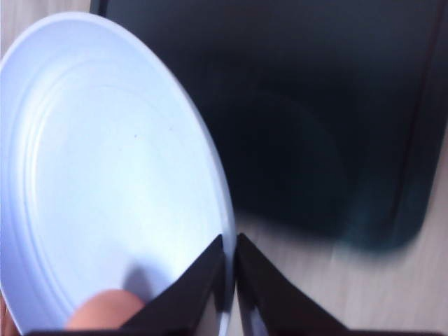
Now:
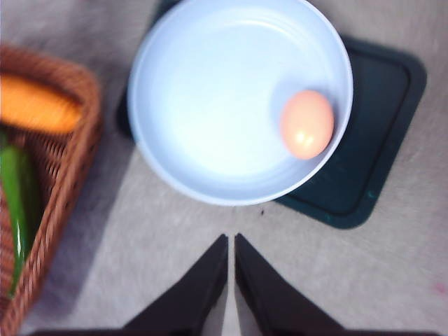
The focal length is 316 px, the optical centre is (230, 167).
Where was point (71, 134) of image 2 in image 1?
hidden
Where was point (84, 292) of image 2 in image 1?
out of view
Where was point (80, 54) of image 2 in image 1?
hidden
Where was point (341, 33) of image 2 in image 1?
out of view
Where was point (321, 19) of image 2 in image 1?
out of view
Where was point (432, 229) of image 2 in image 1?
out of view
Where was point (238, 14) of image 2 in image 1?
out of view
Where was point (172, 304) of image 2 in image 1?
on the gripper
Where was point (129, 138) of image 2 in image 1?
hidden
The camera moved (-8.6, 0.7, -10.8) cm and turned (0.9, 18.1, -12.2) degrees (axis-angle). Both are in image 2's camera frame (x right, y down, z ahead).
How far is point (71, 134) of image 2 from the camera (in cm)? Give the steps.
In image 1: hidden, so can't triangulate
Estimated depth ≈ 34.4 cm
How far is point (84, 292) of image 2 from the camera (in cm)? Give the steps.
In image 1: out of view, so can't triangulate
Estimated depth ≈ 32.9 cm
